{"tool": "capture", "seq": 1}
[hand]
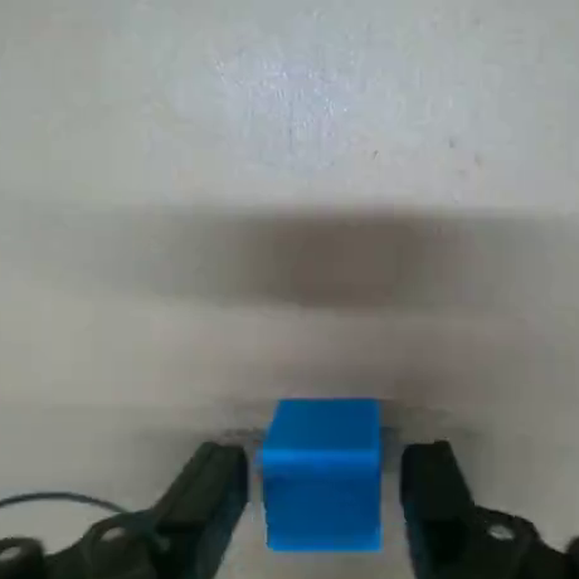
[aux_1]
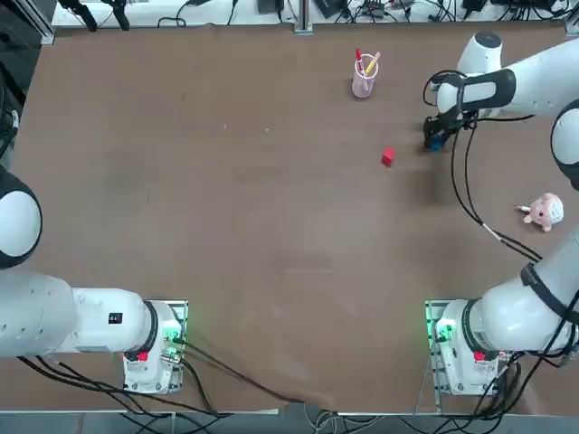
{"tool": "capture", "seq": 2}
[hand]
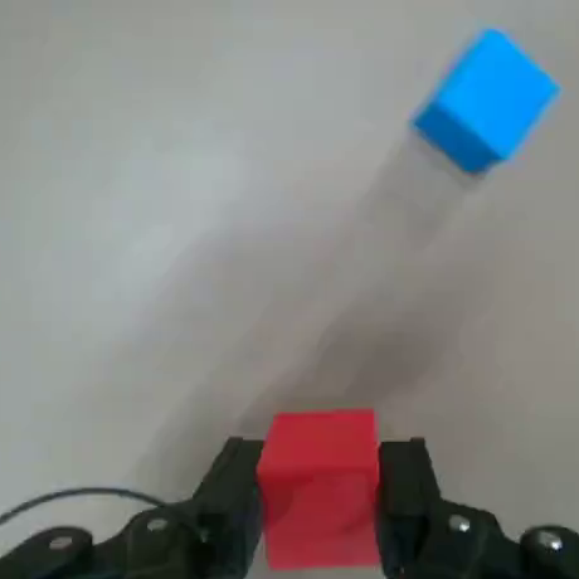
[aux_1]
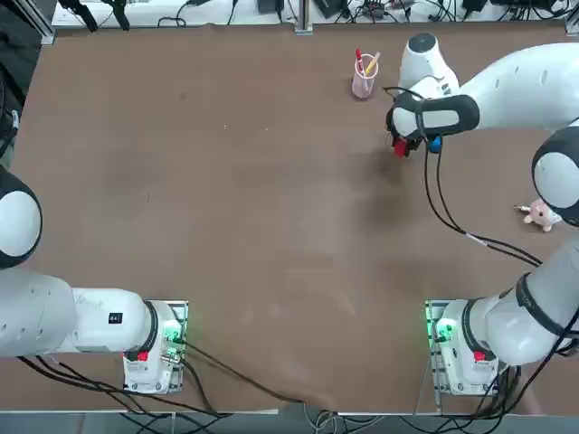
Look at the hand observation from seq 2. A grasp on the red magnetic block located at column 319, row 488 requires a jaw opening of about 2.9 cm.
